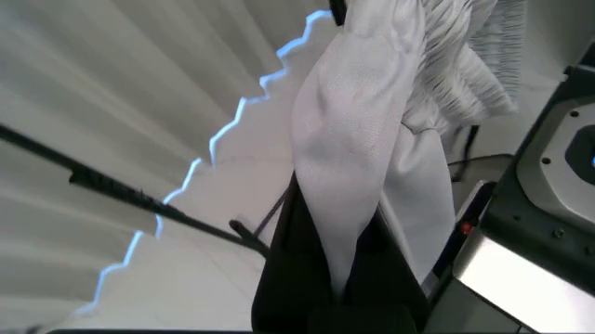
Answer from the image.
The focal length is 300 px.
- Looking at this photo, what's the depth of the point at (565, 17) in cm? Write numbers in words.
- One hundred ten centimetres.
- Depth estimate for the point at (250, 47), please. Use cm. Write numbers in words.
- One hundred thirty-seven centimetres.
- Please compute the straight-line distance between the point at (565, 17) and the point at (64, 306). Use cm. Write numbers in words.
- Two hundred twenty-nine centimetres.
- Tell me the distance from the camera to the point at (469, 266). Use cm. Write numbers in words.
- Twenty-seven centimetres.
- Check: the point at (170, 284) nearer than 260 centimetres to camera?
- Yes.
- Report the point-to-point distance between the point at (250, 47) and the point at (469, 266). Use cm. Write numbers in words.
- One hundred thirty-two centimetres.
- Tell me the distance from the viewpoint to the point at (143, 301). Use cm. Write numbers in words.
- One hundred twenty-six centimetres.
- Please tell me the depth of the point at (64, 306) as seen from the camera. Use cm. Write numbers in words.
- One hundred twenty-eight centimetres.
